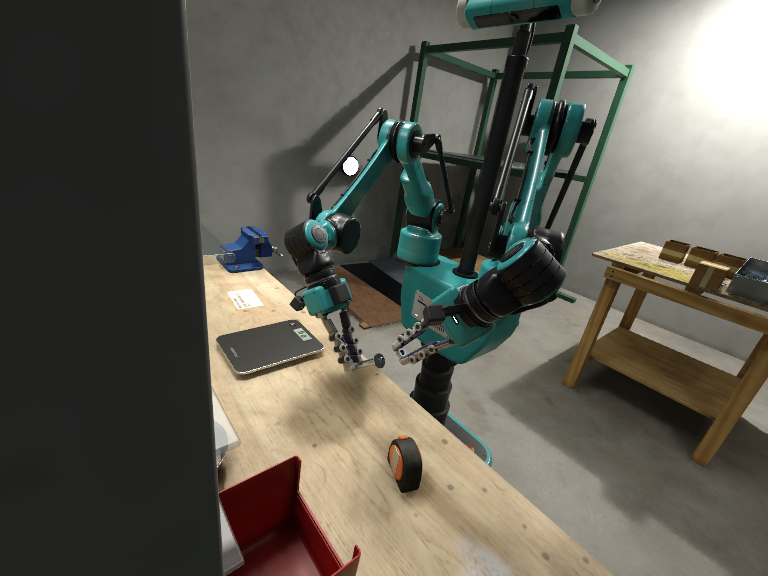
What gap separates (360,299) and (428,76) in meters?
2.559

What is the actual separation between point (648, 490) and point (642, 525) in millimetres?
246

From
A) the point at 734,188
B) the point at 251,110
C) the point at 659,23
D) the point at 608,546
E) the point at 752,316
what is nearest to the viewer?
the point at 608,546

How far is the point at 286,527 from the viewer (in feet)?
1.655

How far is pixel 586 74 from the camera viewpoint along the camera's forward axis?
351.4 centimetres

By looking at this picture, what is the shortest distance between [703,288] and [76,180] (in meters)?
2.459

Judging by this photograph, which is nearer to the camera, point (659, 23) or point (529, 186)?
point (529, 186)

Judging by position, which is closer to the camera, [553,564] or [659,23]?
[553,564]

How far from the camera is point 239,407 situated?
70.2 centimetres

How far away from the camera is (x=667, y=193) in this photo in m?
3.461

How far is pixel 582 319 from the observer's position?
358.7cm

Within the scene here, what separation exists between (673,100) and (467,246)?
3.621 metres

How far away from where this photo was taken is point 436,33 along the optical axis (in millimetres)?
3691

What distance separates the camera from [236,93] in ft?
9.084

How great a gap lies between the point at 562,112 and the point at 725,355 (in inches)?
155.84

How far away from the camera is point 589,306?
12.928ft

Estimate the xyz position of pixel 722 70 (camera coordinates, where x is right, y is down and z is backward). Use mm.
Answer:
(2893, -1859, -3050)

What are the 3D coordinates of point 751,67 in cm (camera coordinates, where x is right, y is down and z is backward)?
(300.8, -180.5, -292.1)

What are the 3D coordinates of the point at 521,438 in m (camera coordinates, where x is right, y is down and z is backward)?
(0.760, 0.832, -1.972)

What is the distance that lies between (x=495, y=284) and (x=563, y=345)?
2947 millimetres

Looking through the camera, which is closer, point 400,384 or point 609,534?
point 609,534

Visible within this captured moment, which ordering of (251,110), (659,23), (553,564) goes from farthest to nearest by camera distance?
(659,23) → (251,110) → (553,564)

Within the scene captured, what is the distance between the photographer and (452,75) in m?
4.037
